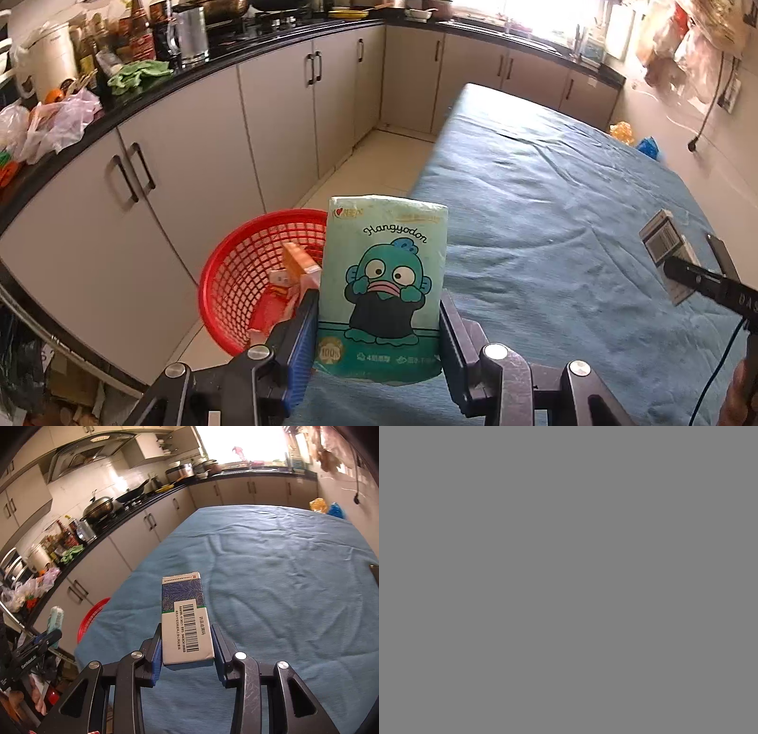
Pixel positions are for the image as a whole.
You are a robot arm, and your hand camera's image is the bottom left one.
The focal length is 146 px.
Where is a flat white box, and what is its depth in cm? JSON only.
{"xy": [186, 622], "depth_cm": 9.9}
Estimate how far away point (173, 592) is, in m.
0.117
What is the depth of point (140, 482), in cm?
141.0
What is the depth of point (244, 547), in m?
0.298
